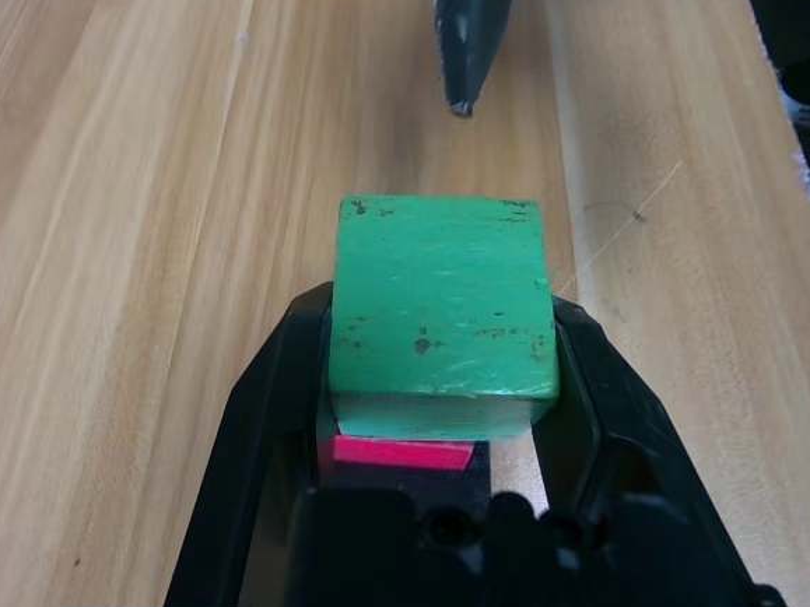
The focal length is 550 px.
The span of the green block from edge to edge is 0.041 meters.
